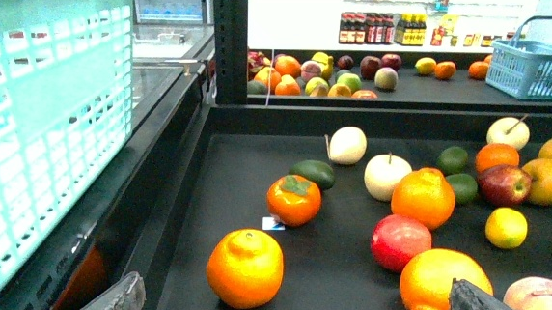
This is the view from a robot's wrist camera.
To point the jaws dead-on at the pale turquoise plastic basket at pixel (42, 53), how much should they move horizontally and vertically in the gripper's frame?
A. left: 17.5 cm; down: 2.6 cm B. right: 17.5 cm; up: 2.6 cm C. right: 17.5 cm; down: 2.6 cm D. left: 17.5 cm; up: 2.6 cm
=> D
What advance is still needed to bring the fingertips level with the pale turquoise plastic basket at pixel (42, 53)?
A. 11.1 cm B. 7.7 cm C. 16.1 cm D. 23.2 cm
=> D
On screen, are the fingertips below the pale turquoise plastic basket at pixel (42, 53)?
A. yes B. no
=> A
